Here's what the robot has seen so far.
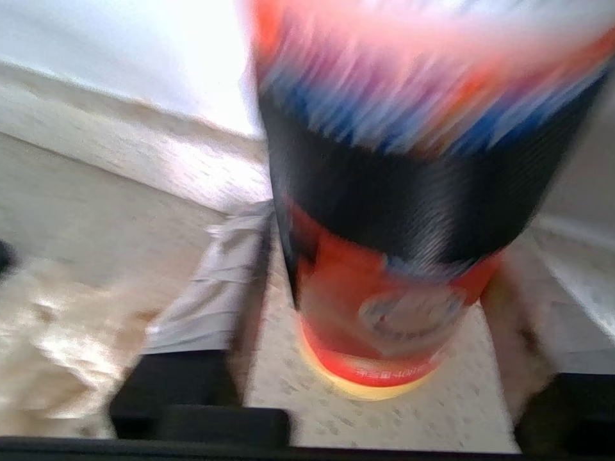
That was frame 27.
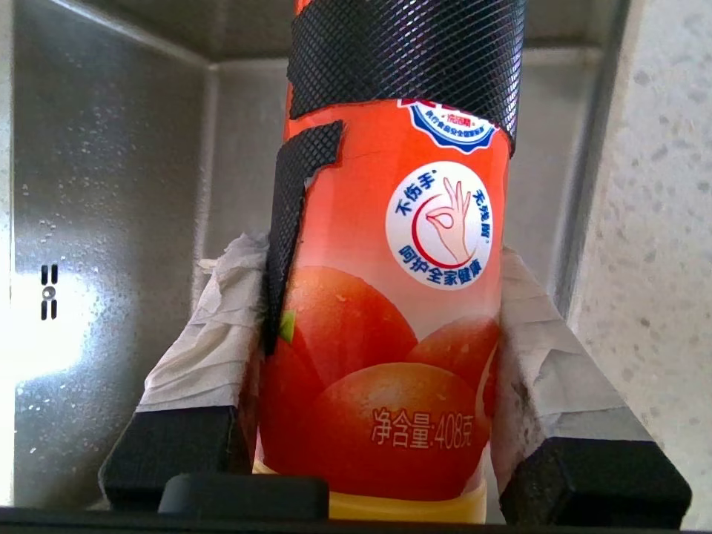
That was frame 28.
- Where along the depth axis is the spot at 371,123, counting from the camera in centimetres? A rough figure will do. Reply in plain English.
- Depth: 10 cm.
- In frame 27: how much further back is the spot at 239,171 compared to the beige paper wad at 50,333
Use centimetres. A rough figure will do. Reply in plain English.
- The gap is 4 cm.
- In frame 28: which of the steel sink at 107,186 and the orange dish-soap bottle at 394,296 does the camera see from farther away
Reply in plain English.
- The steel sink, by depth.
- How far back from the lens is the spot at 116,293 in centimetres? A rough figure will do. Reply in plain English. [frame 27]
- Maybe 16 cm.
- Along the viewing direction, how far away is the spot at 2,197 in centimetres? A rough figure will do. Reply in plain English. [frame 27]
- That's 23 cm.
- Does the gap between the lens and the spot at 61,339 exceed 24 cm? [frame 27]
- Nope
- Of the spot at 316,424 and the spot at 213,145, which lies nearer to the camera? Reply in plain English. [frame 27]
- the spot at 316,424
